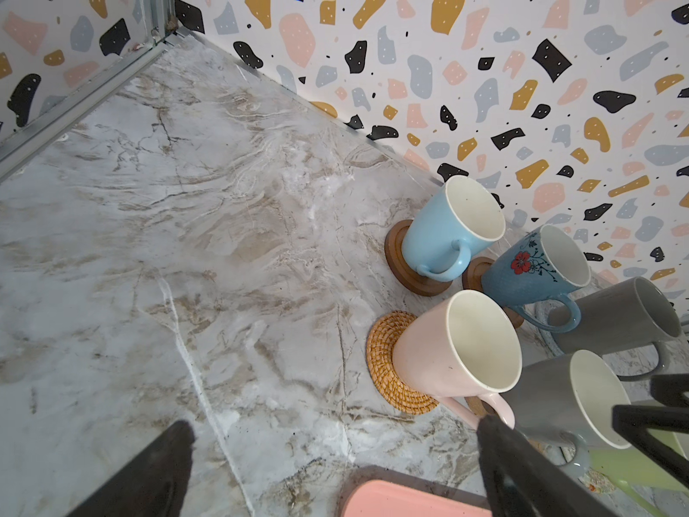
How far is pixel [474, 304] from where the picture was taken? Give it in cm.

~27.0cm.

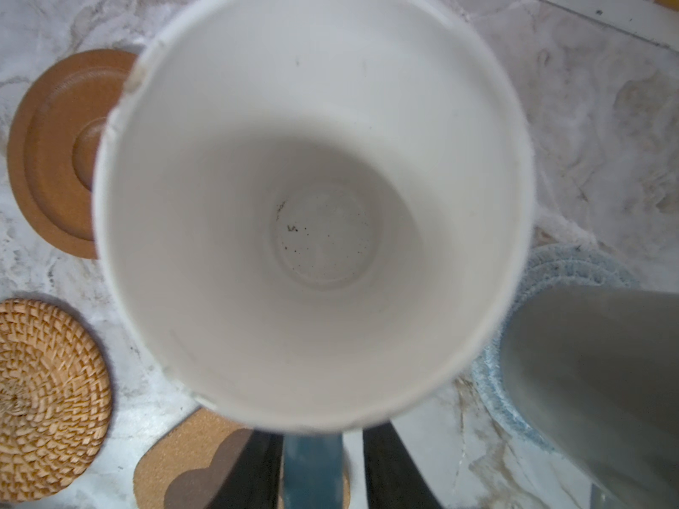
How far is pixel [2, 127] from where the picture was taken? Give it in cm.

~15.9cm.

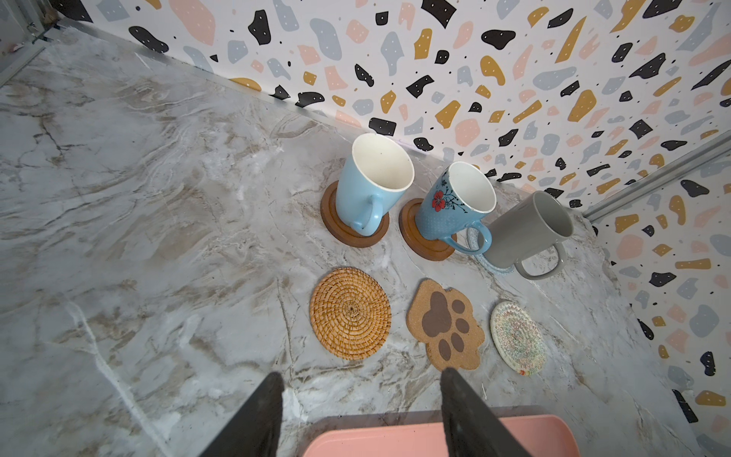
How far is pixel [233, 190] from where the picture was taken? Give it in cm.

~33.5cm.

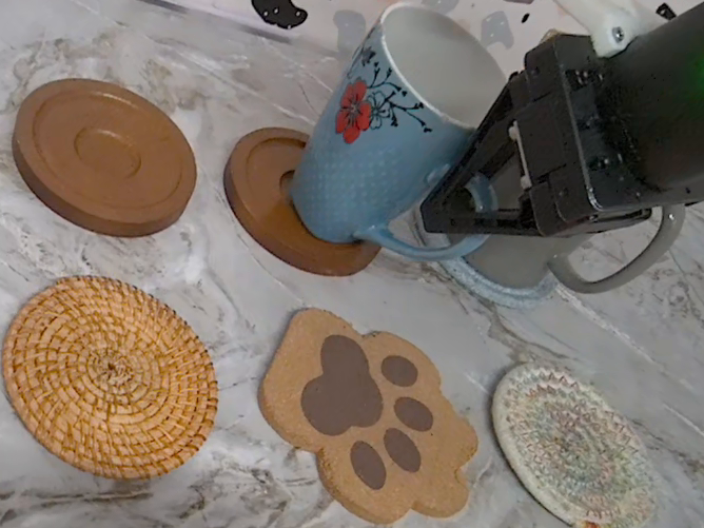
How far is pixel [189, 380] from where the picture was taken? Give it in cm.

~34.0cm.

